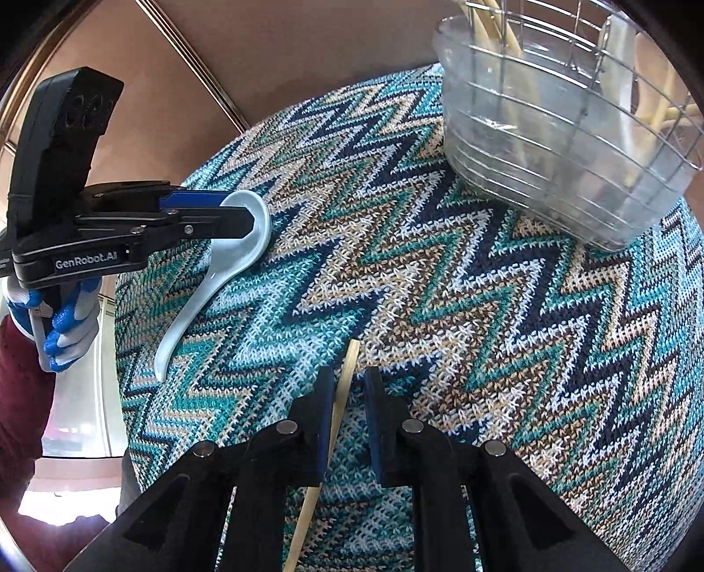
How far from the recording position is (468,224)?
134 mm

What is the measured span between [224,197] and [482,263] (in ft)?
0.543

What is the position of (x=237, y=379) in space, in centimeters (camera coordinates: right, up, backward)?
(-6.3, -4.2, -14.2)

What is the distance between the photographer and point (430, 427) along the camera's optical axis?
0.076 m

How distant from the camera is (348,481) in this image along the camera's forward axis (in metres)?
0.111

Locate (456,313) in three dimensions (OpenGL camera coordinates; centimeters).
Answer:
(5.2, -0.3, -12.3)

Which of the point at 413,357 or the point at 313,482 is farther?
the point at 413,357

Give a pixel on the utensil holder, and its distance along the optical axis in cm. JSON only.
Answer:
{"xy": [554, 145], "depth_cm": 7.4}

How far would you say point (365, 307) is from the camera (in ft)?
0.443

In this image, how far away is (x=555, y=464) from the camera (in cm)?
8.6

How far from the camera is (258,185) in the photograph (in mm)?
183

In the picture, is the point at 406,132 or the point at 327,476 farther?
the point at 406,132

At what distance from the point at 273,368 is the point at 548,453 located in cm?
15.0

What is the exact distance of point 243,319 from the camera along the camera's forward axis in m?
0.151

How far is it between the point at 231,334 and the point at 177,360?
5.2cm

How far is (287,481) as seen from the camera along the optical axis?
63 mm

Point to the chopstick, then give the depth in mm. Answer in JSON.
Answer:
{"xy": [347, 365], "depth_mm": 126}

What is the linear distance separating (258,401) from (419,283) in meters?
0.105

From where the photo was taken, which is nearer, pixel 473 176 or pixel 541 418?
pixel 541 418
